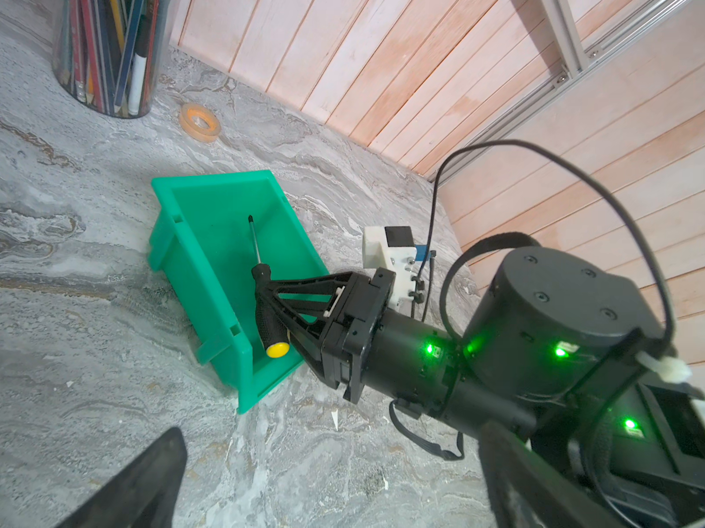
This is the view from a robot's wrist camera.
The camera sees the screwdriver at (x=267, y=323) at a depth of 0.232 metres.
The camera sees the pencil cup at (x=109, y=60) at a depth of 0.256 metres.
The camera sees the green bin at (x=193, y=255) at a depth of 0.212 metres.
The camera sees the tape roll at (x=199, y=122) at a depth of 0.366 metres.
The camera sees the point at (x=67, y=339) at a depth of 0.203 metres.
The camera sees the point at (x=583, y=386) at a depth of 0.155 metres.
